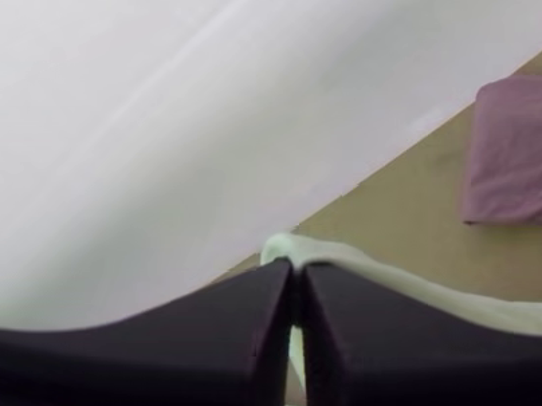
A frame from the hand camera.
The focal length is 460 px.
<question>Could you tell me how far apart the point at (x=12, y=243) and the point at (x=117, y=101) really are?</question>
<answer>27.7 cm</answer>
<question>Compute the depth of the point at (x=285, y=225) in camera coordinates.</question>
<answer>59.6 cm</answer>
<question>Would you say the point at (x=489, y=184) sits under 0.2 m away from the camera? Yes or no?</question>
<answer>no</answer>
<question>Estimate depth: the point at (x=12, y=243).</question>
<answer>55.6 cm</answer>
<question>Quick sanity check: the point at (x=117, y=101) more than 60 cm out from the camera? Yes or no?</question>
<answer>no</answer>
